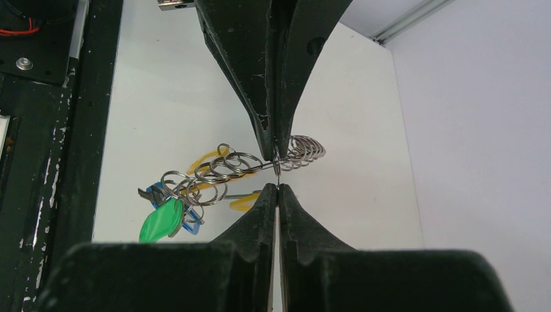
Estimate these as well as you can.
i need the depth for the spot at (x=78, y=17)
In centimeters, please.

37.3

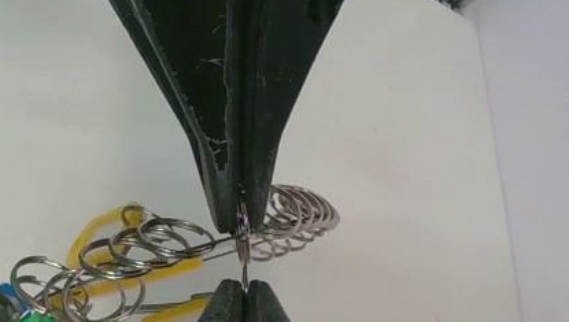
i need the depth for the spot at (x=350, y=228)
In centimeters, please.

59.8

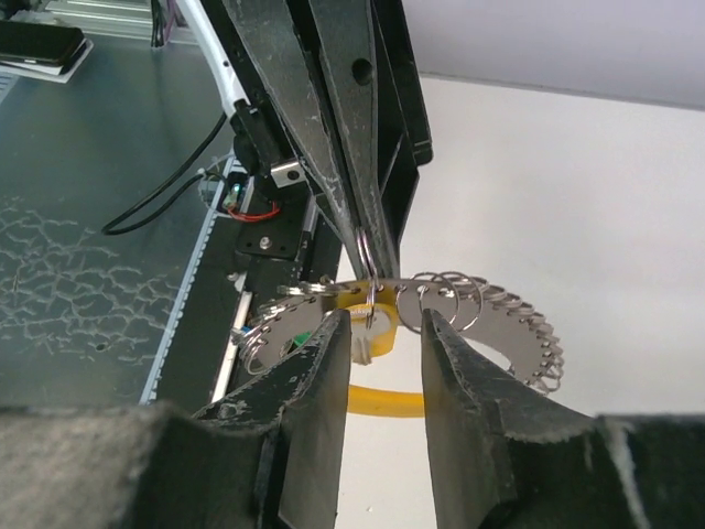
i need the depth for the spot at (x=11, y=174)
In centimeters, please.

63.0

